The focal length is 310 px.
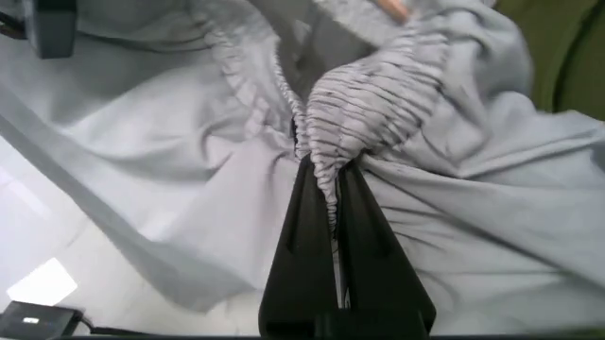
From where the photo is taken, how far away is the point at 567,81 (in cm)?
30.4

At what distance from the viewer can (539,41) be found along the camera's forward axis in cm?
33.4

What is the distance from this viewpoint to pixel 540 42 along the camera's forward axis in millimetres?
333

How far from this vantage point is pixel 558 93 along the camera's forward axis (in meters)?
0.314

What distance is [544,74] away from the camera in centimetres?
32.5
